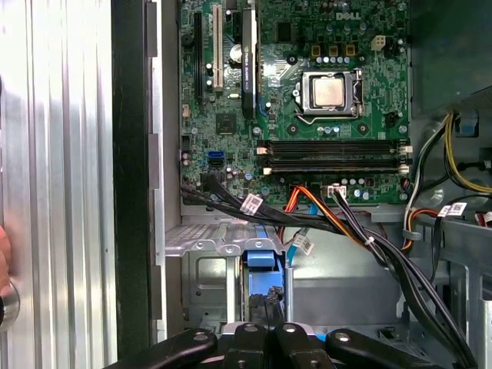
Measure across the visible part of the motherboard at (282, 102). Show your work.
Physical size: about 24.4 cm
Edges: (181, 103), (407, 101)
Size in pixels = sqrt((407 - 181)^2 + (103 - 101)^2) = 226 px
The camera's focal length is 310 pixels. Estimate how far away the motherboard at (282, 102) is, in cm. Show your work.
Distance = focal length * physical size / size in pixels = 310 * 24.4 / 226 = 33.5 cm
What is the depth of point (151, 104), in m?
0.17
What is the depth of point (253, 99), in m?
0.26
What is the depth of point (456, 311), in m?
0.32
